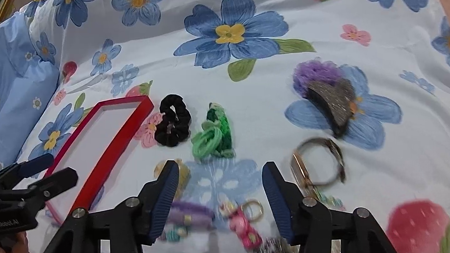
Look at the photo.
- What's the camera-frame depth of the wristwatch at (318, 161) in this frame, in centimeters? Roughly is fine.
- 19 centimeters
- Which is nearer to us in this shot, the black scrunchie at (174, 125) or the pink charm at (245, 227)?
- the pink charm
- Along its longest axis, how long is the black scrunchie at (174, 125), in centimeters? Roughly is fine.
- 8 centimeters
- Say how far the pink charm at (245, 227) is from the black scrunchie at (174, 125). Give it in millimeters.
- 178 millimeters
